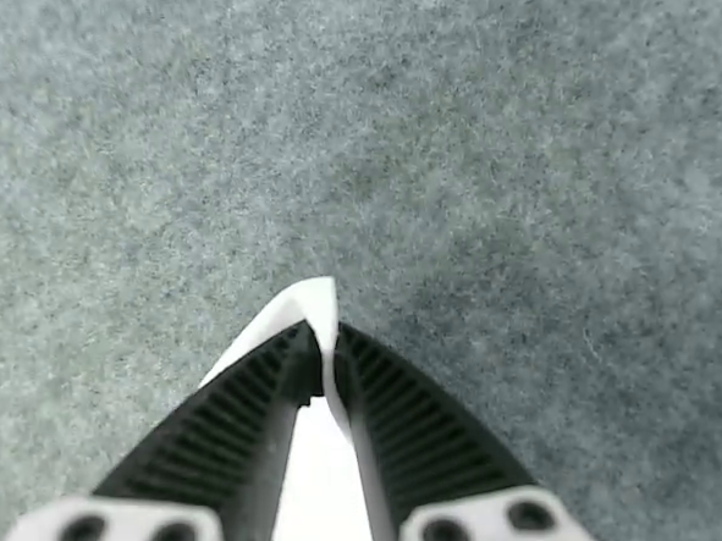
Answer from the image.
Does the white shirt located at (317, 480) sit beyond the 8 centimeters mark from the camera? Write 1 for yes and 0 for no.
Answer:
1
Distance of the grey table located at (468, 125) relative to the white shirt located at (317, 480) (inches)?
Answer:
4.1 inches.
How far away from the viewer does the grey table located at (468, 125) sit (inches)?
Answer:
6.1 inches.
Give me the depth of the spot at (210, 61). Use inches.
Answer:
6.8 inches.
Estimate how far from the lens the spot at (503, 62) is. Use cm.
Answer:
15.3 centimeters.
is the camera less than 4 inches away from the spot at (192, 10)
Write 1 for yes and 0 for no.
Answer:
0
